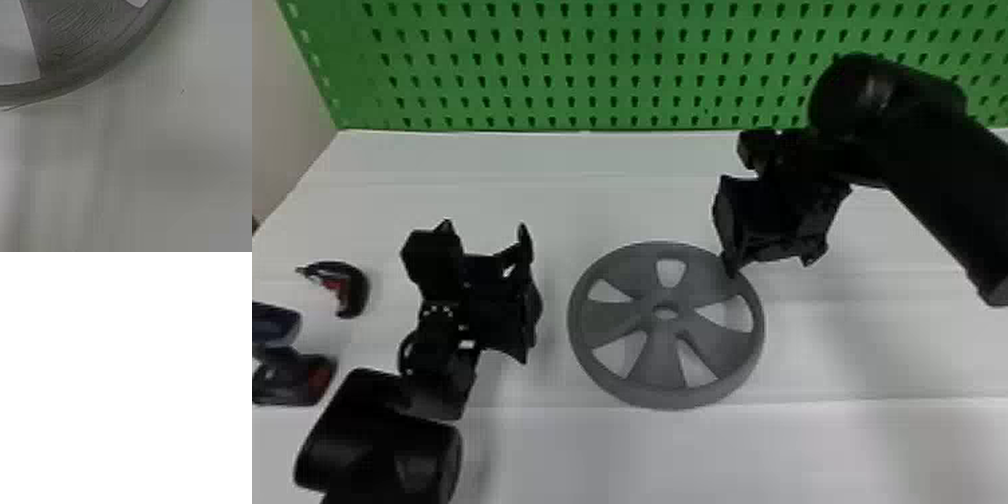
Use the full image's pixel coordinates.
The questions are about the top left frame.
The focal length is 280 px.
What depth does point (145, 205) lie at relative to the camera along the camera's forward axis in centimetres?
27.2

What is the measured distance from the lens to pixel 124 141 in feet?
0.852

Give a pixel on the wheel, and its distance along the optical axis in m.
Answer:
[85,32], 0.222 m

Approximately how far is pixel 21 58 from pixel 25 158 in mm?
87

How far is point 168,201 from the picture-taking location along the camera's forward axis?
0.274 m

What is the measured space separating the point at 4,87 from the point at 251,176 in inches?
9.36

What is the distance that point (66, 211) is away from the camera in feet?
0.861

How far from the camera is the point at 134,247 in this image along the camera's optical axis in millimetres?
277

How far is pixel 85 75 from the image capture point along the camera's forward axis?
0.672ft

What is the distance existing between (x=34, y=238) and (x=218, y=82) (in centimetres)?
22.4

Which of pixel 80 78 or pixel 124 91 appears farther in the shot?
pixel 124 91

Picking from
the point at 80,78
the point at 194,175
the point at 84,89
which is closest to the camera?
the point at 80,78

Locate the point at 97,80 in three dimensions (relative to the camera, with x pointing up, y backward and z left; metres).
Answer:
(0.040, -0.249, 0.025)

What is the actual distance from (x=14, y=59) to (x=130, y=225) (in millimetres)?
184

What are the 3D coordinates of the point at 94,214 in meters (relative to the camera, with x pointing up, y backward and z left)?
(-0.083, -0.267, 0.029)

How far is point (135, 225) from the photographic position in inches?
10.78

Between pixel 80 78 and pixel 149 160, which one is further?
pixel 149 160

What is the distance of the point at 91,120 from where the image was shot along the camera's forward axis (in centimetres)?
25.3
